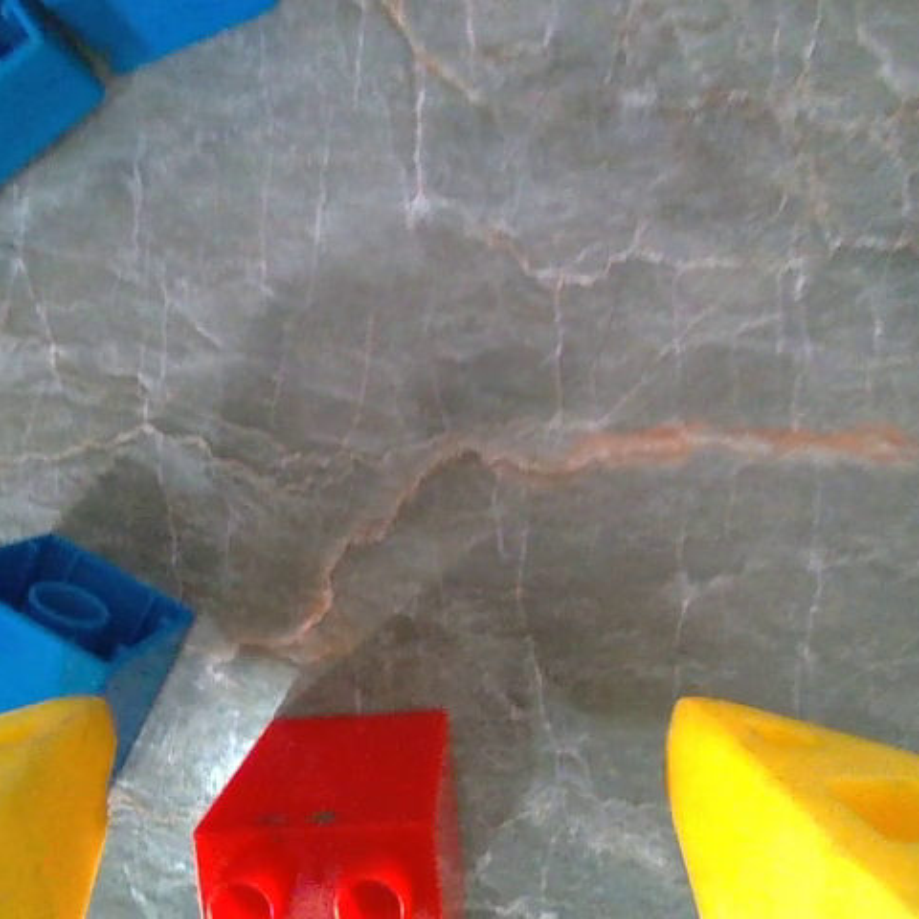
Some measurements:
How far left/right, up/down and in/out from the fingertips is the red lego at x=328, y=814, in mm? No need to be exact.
8 millimeters left; 13 millimeters down; 1 millimeter back
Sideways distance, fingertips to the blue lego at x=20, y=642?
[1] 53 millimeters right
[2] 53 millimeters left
[2]
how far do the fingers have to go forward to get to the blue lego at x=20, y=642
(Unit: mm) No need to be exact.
15 millimeters
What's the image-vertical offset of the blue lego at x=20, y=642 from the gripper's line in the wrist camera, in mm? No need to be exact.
2 millimeters up
